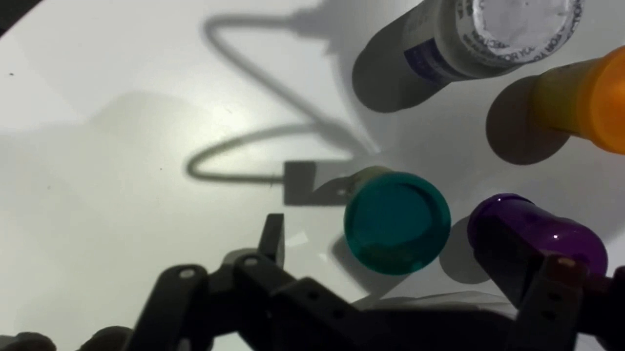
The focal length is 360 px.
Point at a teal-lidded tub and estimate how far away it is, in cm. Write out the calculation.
Position in the image: (397, 223)
Endpoints: (344, 215), (450, 228)
Apparent span = sqrt((450 - 344)^2 + (228 - 215)^2) = 107 px
Physical span: about 5.1 cm
Distance = focal length * physical span / apparent span = 360 * 5.1 / 107 = 17.2 cm
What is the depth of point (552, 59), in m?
0.208
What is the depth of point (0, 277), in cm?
23.3
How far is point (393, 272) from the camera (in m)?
0.176
